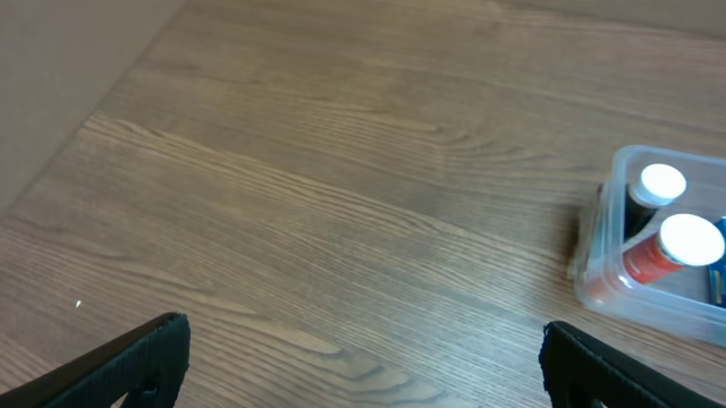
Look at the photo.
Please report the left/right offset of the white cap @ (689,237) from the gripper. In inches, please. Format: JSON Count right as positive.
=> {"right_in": 8.1}
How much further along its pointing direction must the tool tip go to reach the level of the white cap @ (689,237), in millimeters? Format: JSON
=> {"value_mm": 128}
